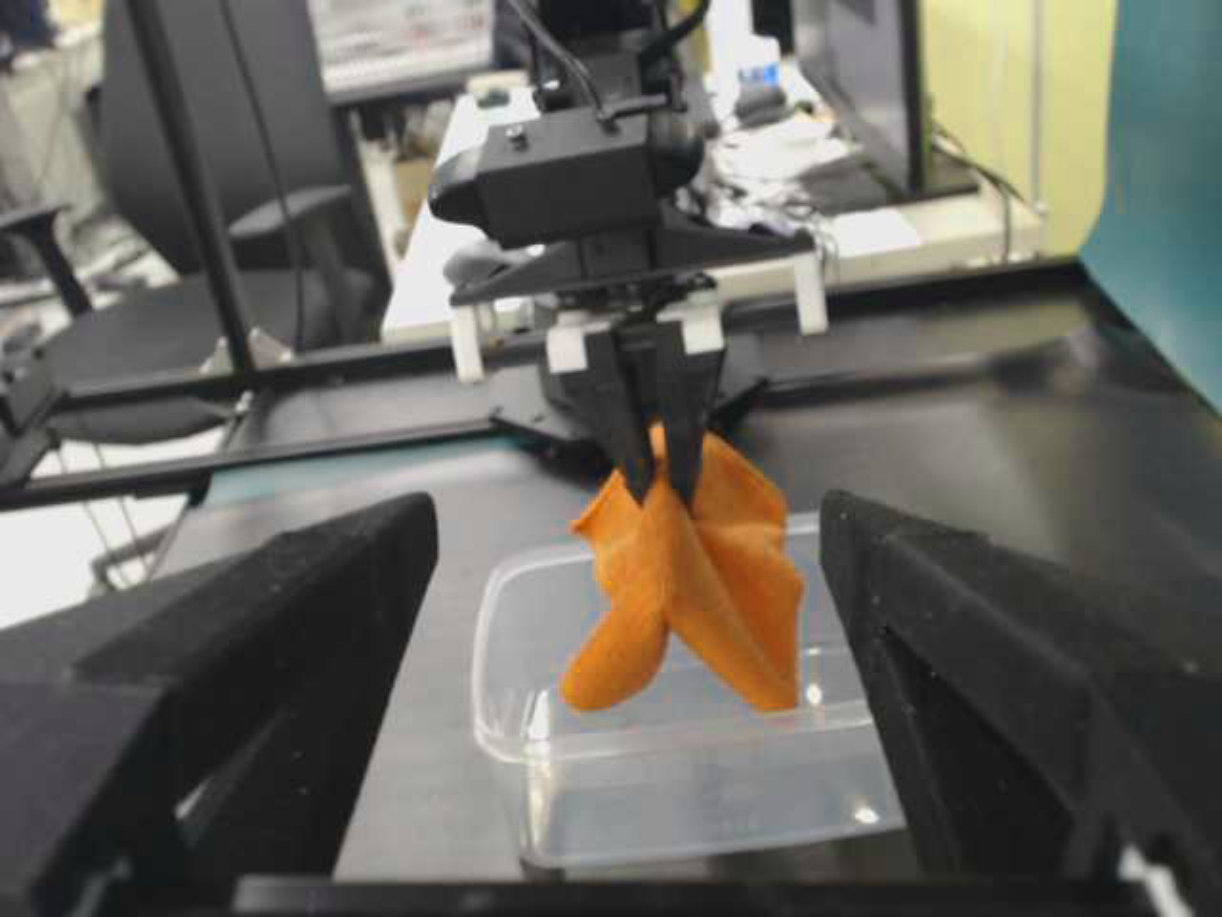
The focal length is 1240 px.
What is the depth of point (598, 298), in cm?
48.9
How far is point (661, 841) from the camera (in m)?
0.477
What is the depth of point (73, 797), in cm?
8.2
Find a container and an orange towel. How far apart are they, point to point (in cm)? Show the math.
Container: at (680, 772), depth ~ 46.1 cm
Orange towel: at (707, 574), depth ~ 41.5 cm
Gap in the image plane ~ 7.8 cm
Depth gap = 46.1 - 41.5 = 4.6 cm
Straight-line distance = sqrt(gap in the image plane**2 + depth gap**2) = sqrt(7.8**2 + 4.6**2) = 9.1 cm
